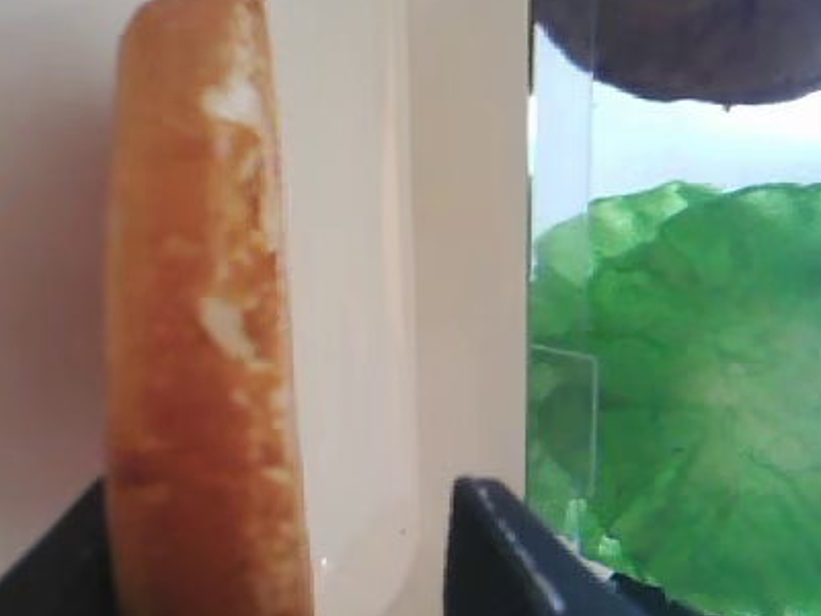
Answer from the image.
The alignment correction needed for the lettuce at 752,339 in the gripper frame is 10.9 centimetres to the right and 3.0 centimetres down.
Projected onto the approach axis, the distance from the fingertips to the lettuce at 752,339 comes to 11.7 centimetres.
